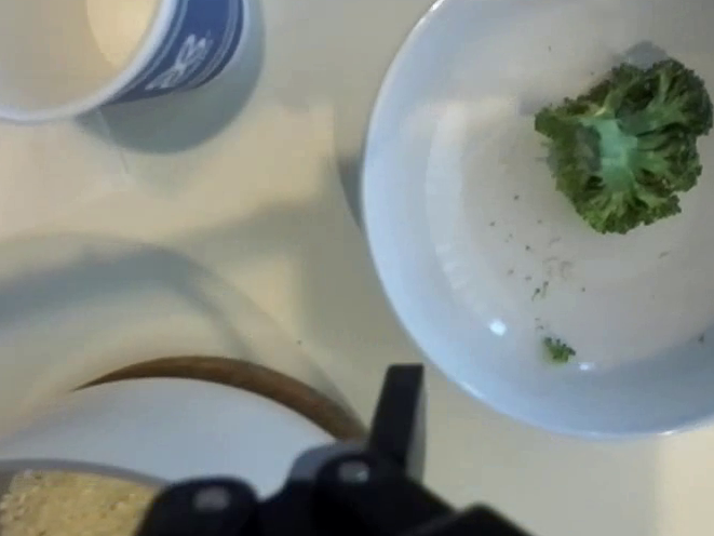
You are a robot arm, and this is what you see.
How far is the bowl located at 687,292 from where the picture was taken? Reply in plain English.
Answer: Seen from the camera, the bowl located at 687,292 lies at a depth of 30.6 cm.
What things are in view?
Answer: Broccoli, white dishes, a cup, a brown round edge, a grainy tan food, a clear round rim and a black gripper
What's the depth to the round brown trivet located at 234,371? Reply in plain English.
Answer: The round brown trivet located at 234,371 lies at roughly 33.9 cm from the camera.
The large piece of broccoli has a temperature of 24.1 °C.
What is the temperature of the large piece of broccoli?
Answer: The large piece of broccoli is at 24.1 °C.
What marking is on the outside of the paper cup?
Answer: It has a blue band with white lettering or a logo on it.
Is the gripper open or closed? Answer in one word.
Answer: Open
